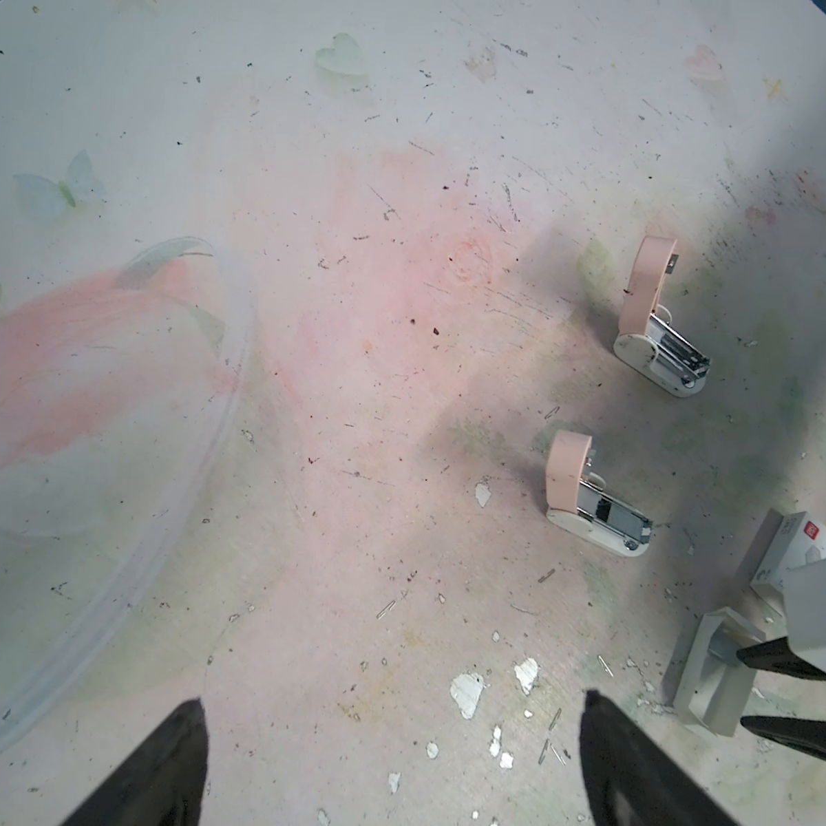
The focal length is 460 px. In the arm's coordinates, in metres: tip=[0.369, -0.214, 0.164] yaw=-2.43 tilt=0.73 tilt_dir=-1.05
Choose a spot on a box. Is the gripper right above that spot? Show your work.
Box: pixel (805, 540)
Where the gripper would land: (336, 630)
Gap right in the picture ≈ 0.282 m
Gap up in the picture ≈ 0.044 m
Picture right, in the arm's axes = (cos(yaw), sin(yaw)) = (cos(-2.43), sin(-2.43)) = (-0.757, -0.653)
Picture up, in the arm's axes = (-sin(yaw), cos(yaw)) = (0.653, -0.757)
Move = gap right · picture right + gap up · picture up = 0.282 · (-0.757, -0.653) + 0.044 · (0.653, -0.757) = (-0.185, -0.217) m
New position = tip + move = (0.369, -0.214) + (-0.185, -0.217) = (0.184, -0.431) m
Length of the move = √((-0.185)² + (-0.217)²) = 0.285 m
Lined up (within 0.02 m)? 0.285 ≥ 0.02, so no
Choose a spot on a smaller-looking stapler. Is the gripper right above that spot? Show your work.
Smaller-looking stapler: pixel (653, 348)
Where the gripper would land: (336, 630)
Gap right in the picture ≈ 0.190 m
Gap up in the picture ≈ 0.152 m
Picture right, in the arm's axes = (cos(yaw), sin(yaw)) = (cos(-2.43), sin(-2.43)) = (-0.757, -0.653)
Picture up, in the arm's axes = (-sin(yaw), cos(yaw)) = (0.653, -0.757)
Move = gap right · picture right + gap up · picture up = 0.190 · (-0.757, -0.653) + 0.152 · (0.653, -0.757) = (-0.045, -0.239) m
New position = tip + move = (0.369, -0.214) + (-0.045, -0.239) = (0.324, -0.453) m
Length of the move = √((-0.045)² + (-0.239)²) = 0.243 m
Lined up (within 0.02 m)? 0.243 ≥ 0.02, so no
